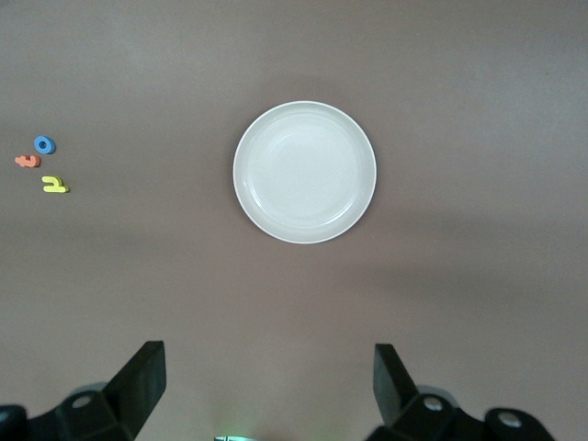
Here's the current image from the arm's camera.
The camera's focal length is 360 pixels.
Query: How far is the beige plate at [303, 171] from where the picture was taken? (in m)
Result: About 0.512 m from the camera.
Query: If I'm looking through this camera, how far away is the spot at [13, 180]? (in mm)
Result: Close to 538 mm.
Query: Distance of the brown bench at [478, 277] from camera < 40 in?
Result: yes
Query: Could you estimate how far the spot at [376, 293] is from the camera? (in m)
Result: Looks like 0.562 m.
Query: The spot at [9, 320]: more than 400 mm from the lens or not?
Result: yes
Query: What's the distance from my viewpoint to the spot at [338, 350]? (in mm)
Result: Looks like 592 mm.
